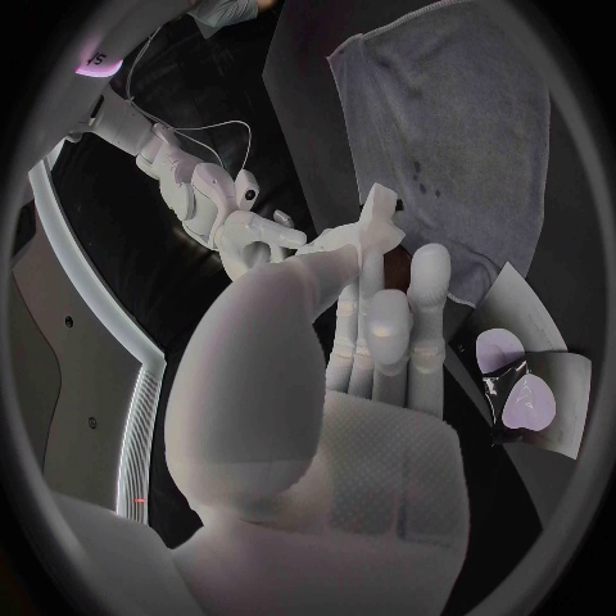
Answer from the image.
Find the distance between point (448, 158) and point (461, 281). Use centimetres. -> about 12.2 cm
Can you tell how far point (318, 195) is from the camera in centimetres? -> about 50.3 cm
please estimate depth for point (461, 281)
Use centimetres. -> about 17.3 cm
